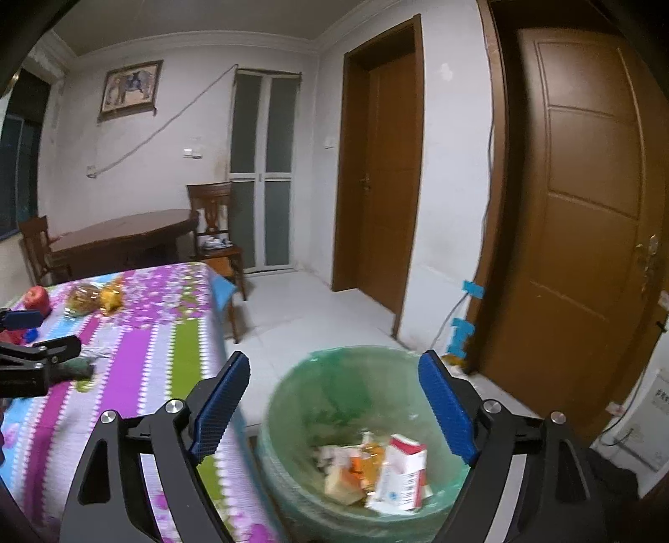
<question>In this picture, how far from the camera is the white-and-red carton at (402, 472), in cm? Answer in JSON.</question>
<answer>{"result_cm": 23.6}</answer>
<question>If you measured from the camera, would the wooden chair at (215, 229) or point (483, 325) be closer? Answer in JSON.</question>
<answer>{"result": "point (483, 325)"}</answer>
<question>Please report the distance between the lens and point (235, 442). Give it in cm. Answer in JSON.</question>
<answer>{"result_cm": 16.7}</answer>
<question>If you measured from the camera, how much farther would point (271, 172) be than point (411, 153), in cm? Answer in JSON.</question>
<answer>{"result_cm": 78.9}</answer>
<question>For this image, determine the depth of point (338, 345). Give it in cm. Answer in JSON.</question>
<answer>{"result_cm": 155.4}</answer>
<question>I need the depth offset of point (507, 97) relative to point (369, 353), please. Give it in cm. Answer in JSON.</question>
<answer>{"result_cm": 37.4}</answer>
